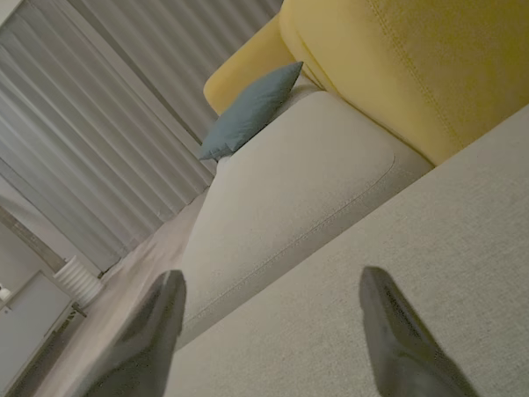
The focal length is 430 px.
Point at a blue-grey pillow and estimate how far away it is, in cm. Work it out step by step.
Position in the image: (244, 119)
Edges: (207, 158), (295, 63)
Apparent size = √((295 − 207)² + (158 − 63)²) = 129 px
True size ≈ 52.9 cm
Depth = focal length × true size / apparent size = 430 × 52.9 / 129 = 176.3 cm
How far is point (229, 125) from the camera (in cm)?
177.5
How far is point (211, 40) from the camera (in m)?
3.51
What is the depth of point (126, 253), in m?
4.29
